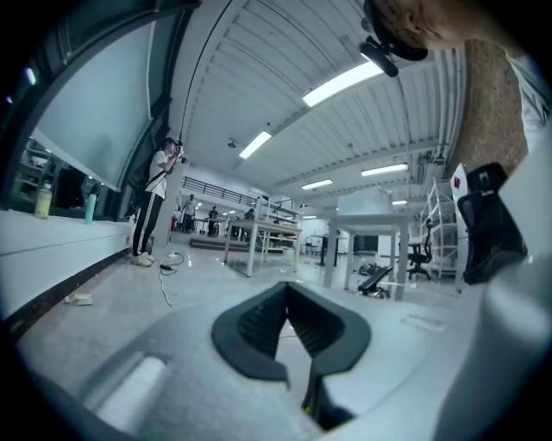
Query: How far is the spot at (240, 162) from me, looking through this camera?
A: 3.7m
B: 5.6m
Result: A
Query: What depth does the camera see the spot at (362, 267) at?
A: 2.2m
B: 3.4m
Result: A
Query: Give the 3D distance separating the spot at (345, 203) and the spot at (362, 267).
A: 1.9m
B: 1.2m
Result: A
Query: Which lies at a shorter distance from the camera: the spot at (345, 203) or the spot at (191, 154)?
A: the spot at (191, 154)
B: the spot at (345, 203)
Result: B
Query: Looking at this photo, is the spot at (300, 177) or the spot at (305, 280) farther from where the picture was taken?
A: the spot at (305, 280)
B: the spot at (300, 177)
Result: B
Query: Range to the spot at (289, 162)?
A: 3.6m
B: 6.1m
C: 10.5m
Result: A
